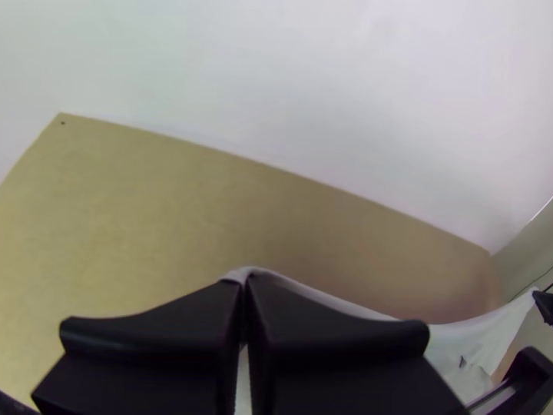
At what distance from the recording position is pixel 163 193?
301 mm

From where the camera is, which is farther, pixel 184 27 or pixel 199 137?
pixel 199 137

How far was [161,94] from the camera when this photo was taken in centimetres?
32.1

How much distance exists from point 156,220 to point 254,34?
0.835 ft

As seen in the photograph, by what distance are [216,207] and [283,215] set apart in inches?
3.69

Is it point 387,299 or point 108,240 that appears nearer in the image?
point 108,240

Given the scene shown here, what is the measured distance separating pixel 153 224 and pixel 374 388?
10.99 inches

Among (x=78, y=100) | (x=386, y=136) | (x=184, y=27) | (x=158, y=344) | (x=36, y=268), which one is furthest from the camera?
(x=386, y=136)

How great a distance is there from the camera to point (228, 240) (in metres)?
0.301

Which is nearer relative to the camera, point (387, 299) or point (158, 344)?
point (158, 344)

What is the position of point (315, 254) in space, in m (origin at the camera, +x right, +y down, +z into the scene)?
(0.052, 0.062, 0.345)

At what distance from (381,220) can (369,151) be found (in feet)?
0.432

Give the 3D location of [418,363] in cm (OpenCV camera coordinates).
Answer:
(2.9, 3.0, 4.0)

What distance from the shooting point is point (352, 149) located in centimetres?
42.3

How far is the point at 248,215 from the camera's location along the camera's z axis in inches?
13.27

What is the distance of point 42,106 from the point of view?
284mm

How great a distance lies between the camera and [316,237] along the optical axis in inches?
14.43

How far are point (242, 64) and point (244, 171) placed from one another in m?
0.155

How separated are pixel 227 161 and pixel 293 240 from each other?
15.1cm

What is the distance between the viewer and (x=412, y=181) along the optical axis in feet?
1.589

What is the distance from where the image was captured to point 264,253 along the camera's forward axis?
312mm

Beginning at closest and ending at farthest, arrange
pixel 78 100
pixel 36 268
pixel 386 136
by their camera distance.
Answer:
pixel 36 268, pixel 78 100, pixel 386 136

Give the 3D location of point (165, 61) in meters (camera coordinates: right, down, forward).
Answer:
(-0.139, -0.194, 0.287)
